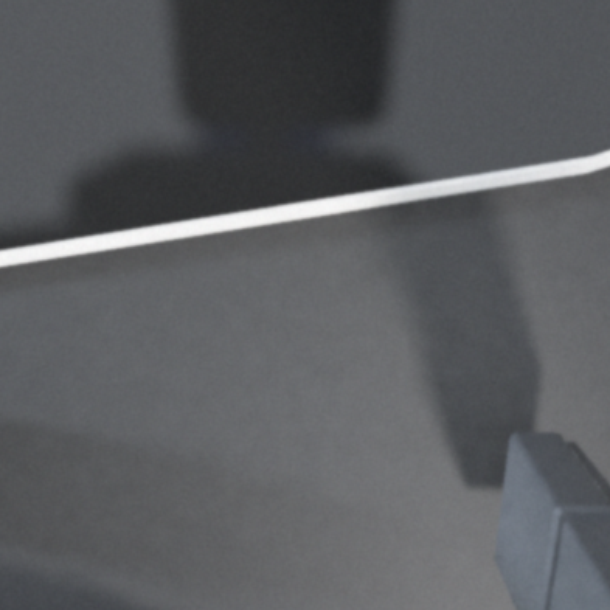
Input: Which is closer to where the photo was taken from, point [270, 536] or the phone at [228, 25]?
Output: the phone at [228, 25]
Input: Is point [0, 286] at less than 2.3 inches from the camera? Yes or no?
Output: no
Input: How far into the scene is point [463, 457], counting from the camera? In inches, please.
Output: around 4.0 inches
